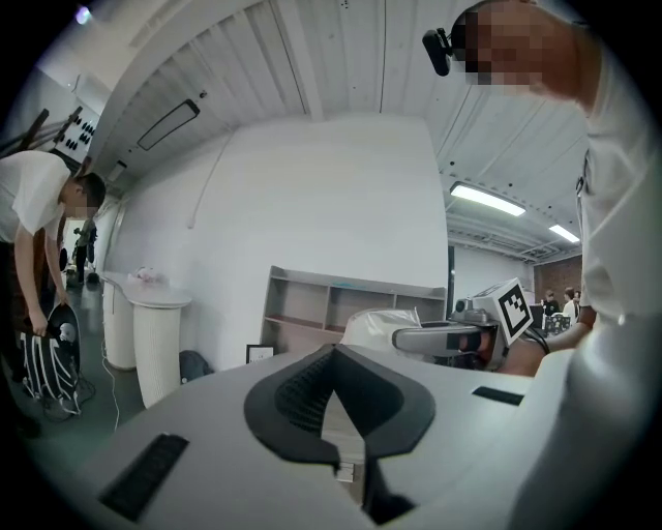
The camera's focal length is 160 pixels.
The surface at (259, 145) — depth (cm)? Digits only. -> 120
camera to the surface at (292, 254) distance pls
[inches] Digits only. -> 37
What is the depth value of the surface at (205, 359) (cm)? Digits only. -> 87
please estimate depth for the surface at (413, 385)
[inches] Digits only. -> 2
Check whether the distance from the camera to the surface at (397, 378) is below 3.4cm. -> No.
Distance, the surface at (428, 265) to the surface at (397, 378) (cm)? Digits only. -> 94
